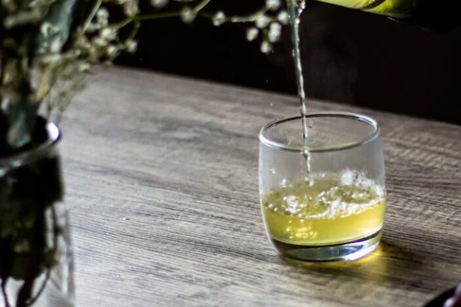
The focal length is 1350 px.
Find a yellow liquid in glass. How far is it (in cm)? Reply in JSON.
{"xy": [324, 210], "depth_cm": 83.6}
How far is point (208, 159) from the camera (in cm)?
103.4
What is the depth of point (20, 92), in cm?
71.7
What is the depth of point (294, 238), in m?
0.85
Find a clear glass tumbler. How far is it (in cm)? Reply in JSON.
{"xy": [325, 189], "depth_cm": 84.9}
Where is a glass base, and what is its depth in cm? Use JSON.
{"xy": [330, 250], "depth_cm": 84.6}
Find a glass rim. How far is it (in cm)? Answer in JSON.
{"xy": [321, 114], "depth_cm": 89.1}
